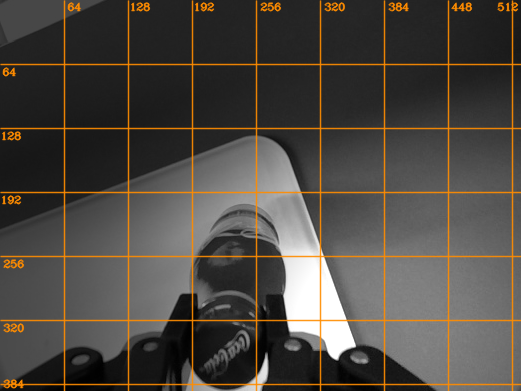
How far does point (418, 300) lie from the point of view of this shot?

From where the picture was taken, point (418, 300) is about 36.3 centimeters away.

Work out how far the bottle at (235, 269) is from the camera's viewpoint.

Looking through the camera, the bottle at (235, 269) is about 17.2 centimeters away.

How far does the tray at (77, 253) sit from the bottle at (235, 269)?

The estimated distance from the tray at (77, 253) to the bottle at (235, 269) is 27.4 centimeters.

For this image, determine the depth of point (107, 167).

Relative to the camera, point (107, 167) sits at a depth of 37.4 centimeters.

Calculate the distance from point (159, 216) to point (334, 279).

The actual distance between point (159, 216) and point (334, 279) is close to 17.8 centimeters.

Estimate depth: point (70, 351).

The camera sees point (70, 351) at a depth of 10.5 centimeters.

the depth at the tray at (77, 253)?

The tray at (77, 253) has a depth from the camera of 38.2 centimeters.

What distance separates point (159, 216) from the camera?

The camera is separated from point (159, 216) by 37.4 centimeters.

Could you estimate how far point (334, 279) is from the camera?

From where the picture was taken, point (334, 279) is about 36.7 centimeters away.

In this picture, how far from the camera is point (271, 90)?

From the viewpoint of this photo, point (271, 90) is 35.8 centimeters away.

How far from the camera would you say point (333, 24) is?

The range from the camera to point (333, 24) is 35.0 centimeters.

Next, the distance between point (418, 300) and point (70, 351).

The actual distance between point (418, 300) and point (70, 351) is close to 33.0 centimeters.

